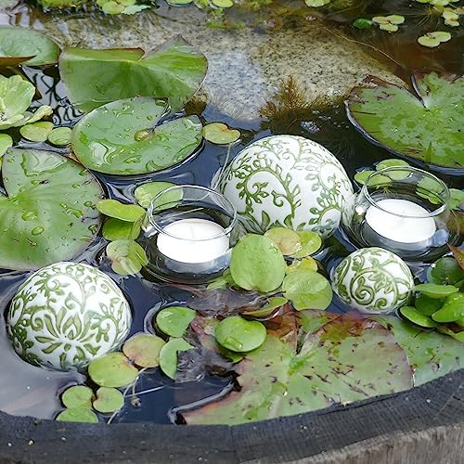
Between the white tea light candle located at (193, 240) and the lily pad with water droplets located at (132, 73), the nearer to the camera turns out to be the white tea light candle.
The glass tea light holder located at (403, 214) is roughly 6 centimetres across.
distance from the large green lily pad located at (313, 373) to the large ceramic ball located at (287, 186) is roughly 12 centimetres
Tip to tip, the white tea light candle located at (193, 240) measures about 4 centimetres.
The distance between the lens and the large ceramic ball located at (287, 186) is 64 centimetres.
